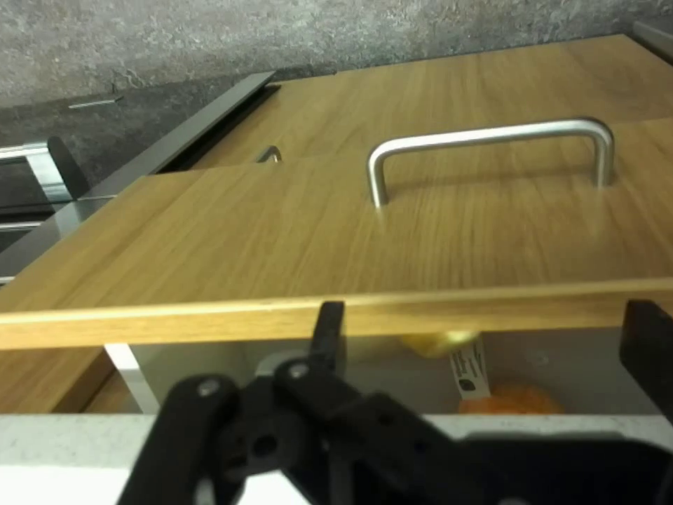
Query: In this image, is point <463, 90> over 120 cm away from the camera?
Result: Nope.
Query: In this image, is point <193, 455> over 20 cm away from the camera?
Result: Nope.
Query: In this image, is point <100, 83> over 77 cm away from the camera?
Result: Yep.
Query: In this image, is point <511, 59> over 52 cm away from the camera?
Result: Yep.
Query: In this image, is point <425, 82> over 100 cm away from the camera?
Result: Nope.
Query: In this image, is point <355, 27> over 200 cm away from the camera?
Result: Nope.
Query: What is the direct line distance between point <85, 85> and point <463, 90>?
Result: 85.4 cm.
